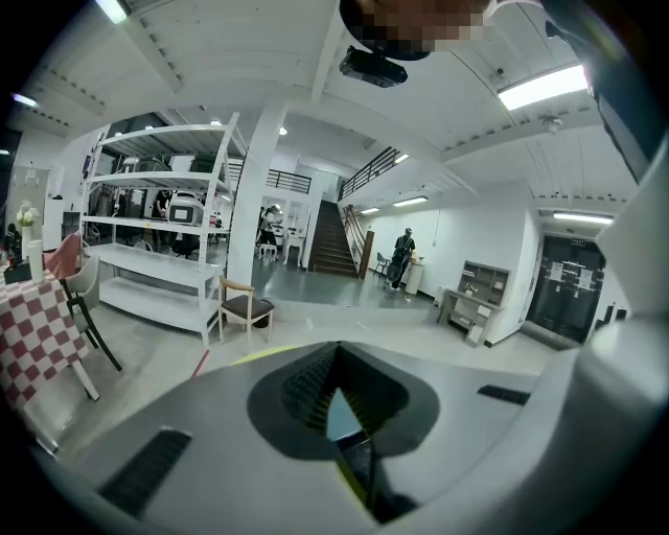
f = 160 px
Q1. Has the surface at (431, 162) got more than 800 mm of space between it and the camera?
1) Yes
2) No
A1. 1

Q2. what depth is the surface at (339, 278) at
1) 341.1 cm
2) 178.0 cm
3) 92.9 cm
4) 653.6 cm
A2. 1

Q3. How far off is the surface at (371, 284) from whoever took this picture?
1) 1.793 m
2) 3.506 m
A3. 2

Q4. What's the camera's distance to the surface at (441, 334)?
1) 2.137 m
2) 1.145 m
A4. 1

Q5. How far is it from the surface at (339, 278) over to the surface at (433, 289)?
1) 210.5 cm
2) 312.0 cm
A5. 1

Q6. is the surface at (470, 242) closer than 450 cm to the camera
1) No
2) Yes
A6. 2

